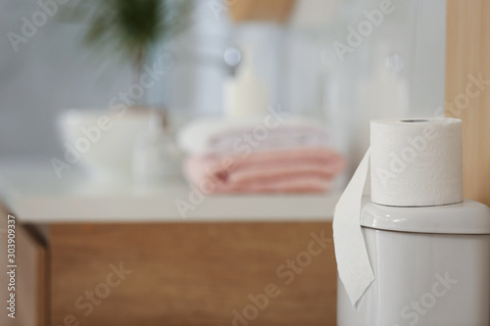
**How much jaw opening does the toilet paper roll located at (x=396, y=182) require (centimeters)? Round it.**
Approximately 12 cm.

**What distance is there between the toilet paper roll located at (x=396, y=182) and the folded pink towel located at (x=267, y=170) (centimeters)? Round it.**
Approximately 80 cm.

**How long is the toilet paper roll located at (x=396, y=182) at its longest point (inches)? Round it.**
Approximately 8 in.

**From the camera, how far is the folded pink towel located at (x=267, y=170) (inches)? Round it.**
Approximately 71 in.

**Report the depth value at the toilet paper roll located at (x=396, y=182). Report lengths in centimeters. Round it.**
Approximately 103 cm.

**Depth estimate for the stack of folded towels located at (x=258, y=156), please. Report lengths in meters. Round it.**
Approximately 1.80 m.

